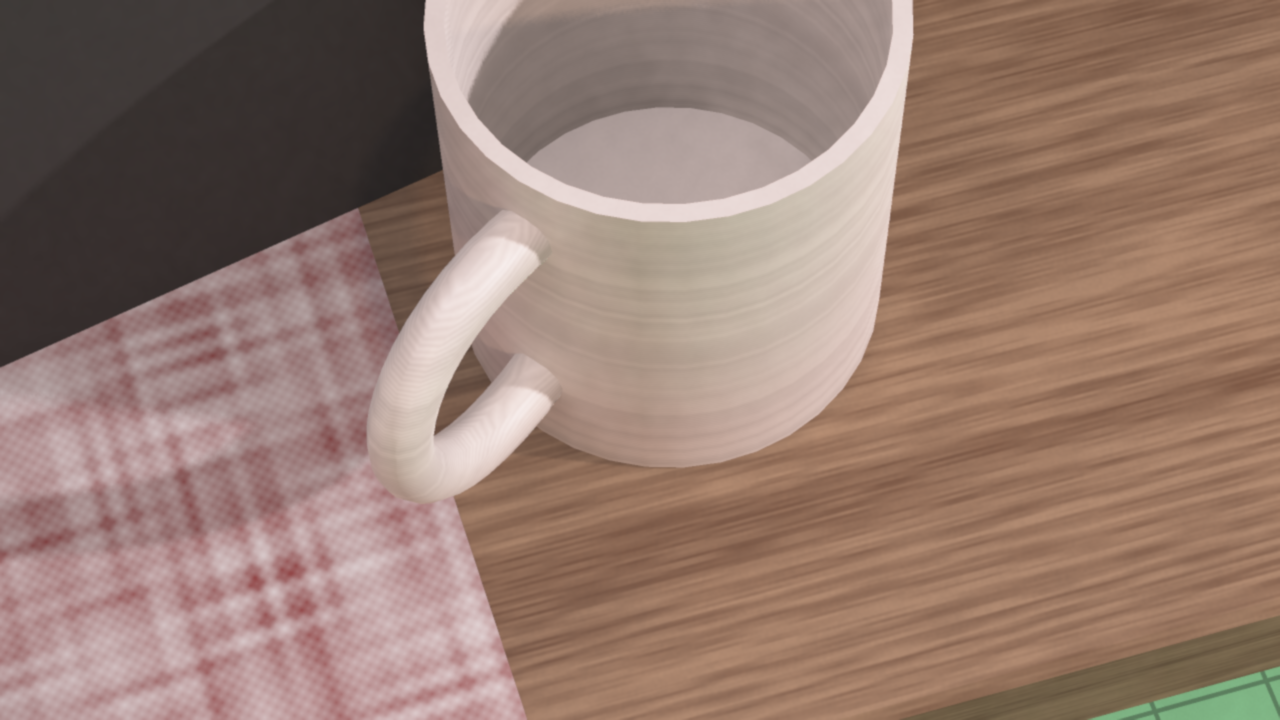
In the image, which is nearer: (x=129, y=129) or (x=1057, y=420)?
(x=129, y=129)

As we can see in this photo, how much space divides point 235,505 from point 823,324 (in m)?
0.103

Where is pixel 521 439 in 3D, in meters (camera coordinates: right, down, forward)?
(-0.019, 0.013, 0.440)

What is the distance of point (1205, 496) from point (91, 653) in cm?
18.4

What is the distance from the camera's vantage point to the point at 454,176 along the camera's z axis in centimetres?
41.7

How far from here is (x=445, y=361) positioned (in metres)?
0.395

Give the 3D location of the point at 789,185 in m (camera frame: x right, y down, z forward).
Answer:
(0.021, -0.025, 0.392)

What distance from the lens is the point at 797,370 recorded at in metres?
0.441

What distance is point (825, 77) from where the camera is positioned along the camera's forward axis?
0.457 meters

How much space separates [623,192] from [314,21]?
0.233ft

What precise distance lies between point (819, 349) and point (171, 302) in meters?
0.115

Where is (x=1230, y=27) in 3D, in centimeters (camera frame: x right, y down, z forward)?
(10.8, -6.1, 50.0)

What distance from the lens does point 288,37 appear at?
433mm

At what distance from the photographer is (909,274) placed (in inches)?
18.74

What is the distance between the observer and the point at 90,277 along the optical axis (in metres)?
0.460

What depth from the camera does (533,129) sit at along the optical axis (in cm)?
47.6

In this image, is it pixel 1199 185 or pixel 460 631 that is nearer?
pixel 460 631

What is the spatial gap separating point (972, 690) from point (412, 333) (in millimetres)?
112

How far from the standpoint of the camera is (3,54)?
403 mm
